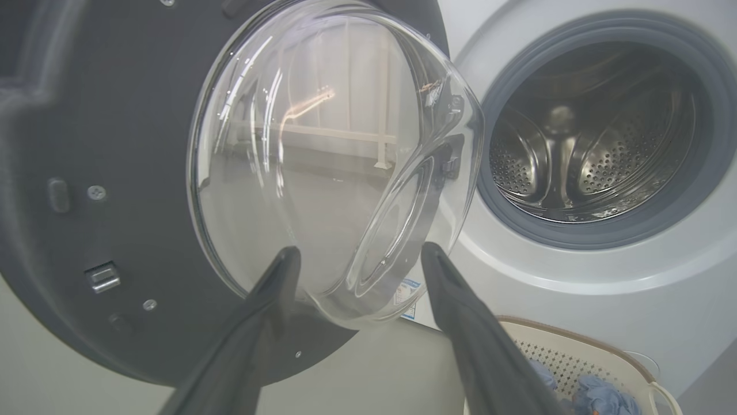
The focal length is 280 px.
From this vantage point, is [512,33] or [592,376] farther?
[592,376]

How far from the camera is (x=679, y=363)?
1.491ft

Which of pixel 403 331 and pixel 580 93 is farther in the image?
pixel 403 331

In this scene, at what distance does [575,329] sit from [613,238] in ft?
0.616

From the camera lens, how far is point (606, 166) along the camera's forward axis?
0.436 m

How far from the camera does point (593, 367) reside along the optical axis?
51.0 cm

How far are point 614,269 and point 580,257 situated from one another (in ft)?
0.169

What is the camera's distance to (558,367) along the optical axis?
54.2cm

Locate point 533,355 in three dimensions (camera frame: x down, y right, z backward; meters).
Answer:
(0.263, 0.324, -0.552)

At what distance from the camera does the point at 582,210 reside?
0.469 metres

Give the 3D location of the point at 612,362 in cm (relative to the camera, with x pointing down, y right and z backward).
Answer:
(25.1, 43.9, -49.3)

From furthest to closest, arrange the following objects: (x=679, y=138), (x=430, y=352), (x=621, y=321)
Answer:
(x=430, y=352), (x=621, y=321), (x=679, y=138)

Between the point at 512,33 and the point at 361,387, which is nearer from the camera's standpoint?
the point at 512,33

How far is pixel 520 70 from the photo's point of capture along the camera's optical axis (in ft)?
1.328

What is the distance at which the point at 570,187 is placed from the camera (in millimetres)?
469

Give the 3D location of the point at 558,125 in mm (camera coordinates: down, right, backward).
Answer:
(-151, 297, -435)

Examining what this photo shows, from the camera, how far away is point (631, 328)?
1.542ft

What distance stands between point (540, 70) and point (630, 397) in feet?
1.753

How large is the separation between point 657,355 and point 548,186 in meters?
0.351

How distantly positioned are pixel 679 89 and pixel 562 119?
134 mm

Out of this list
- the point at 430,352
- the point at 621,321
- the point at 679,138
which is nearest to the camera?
the point at 679,138

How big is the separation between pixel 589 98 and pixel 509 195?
17.9cm

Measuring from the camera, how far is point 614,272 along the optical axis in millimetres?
459
